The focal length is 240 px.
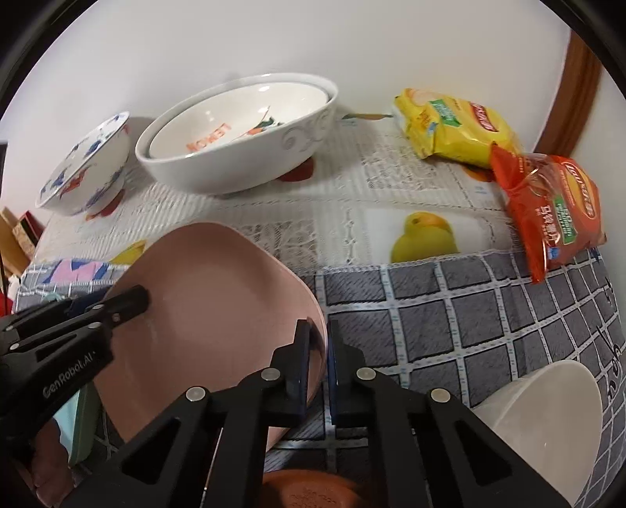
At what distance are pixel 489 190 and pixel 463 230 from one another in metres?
0.091

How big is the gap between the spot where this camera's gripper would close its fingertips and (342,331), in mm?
13

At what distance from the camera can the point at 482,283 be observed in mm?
139

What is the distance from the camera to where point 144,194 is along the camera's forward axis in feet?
0.705

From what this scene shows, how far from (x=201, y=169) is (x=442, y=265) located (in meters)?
0.175

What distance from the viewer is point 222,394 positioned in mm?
69

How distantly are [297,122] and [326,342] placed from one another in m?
0.130

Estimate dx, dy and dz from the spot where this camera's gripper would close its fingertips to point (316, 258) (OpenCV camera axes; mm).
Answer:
(-2, -42, 27)

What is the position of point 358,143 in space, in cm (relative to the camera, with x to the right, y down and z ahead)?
(4.3, -13.3, 23.4)

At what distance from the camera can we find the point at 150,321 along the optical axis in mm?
133

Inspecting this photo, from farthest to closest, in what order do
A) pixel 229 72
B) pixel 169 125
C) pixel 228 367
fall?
pixel 229 72 → pixel 169 125 → pixel 228 367

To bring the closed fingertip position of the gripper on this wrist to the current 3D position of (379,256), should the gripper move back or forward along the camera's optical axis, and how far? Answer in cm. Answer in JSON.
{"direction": "forward", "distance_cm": 2.7}

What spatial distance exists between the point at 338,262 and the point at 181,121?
0.239 meters

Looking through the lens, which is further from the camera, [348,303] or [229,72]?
[229,72]

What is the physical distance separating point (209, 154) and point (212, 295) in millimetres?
89

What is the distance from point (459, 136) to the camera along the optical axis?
0.592 feet

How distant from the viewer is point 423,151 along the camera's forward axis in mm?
204

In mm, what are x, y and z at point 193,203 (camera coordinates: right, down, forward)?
(-115, -58, 198)

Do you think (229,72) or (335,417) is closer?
(335,417)

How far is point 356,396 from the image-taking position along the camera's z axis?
70 mm

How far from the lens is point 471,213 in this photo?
0.580 feet

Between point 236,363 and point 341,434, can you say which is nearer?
point 341,434

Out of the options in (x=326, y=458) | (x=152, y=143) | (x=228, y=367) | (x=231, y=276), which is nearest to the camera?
(x=326, y=458)

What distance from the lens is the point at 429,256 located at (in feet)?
0.504

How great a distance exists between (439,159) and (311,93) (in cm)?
15.3

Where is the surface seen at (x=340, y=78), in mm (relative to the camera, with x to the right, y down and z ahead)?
(28, -242, 241)

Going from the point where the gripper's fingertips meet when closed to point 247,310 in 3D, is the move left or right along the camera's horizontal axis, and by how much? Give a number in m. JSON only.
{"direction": "left", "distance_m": 0.044}
